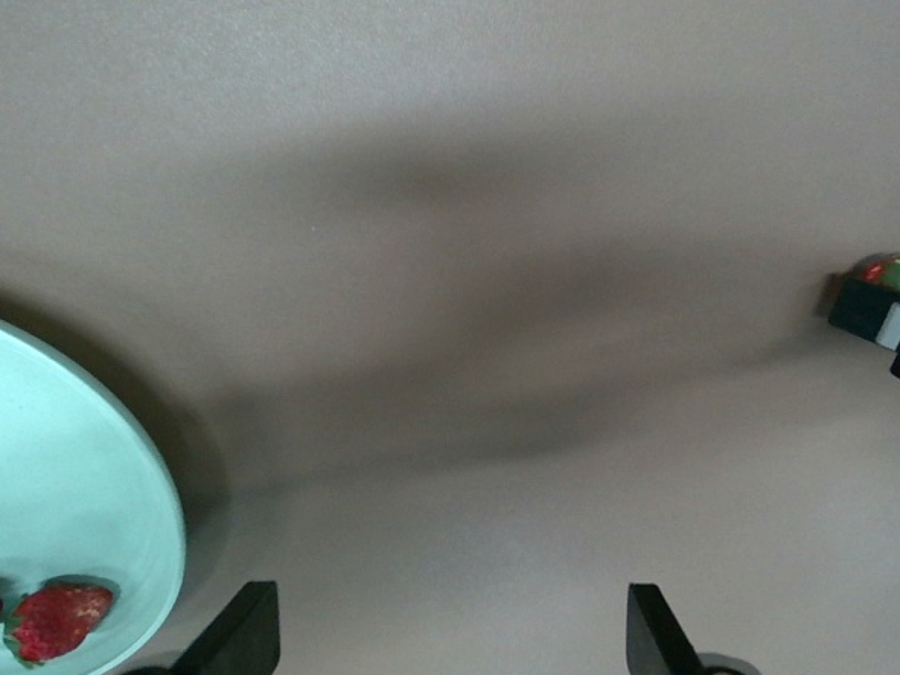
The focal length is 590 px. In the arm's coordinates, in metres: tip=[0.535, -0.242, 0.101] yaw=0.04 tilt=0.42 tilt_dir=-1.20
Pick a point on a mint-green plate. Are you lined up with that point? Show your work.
Mint-green plate: at (89, 503)
Going straight down, the gripper lands at: (432, 404)
Gap right in the picture ≈ -0.146 m
Gap up in the picture ≈ -0.028 m
Picture right, in the arm's axes = (cos(yaw), sin(yaw)) = (cos(0.04), sin(0.04)) = (0.999, 0.040)
Picture up, in the arm's axes = (-sin(yaw), cos(yaw)) = (-0.040, 0.999)
Move = gap right · picture right + gap up · picture up = -0.146 · (0.999, 0.040) + (-0.028) · (-0.040, 0.999) = (-0.145, -0.034) m
Goal = tip + move = (0.535, -0.242) + (-0.145, -0.034) = (0.390, -0.276) m
Distance to move = √((-0.145)² + (-0.034)²) = 0.149 m
Lined up (within 0.02 m)? 0.149 ≥ 0.02, so no
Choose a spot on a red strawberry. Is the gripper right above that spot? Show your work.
Red strawberry: at (55, 617)
Going straight down, the gripper lands at: (432, 404)
Gap right in the picture ≈ -0.164 m
Gap up in the picture ≈ -0.071 m
Picture right, in the arm's axes = (cos(yaw), sin(yaw)) = (cos(0.04), sin(0.04)) = (0.999, 0.040)
Picture up, in the arm's axes = (-sin(yaw), cos(yaw)) = (-0.040, 0.999)
Move = gap right · picture right + gap up · picture up = -0.164 · (0.999, 0.040) + (-0.071) · (-0.040, 0.999) = (-0.161, -0.077) m
Goal = tip + move = (0.535, -0.242) + (-0.161, -0.077) = (0.374, -0.319) m
Distance to move = √((-0.161)² + (-0.077)²) = 0.178 m
Lined up (within 0.02 m)? 0.178 ≥ 0.02, so no
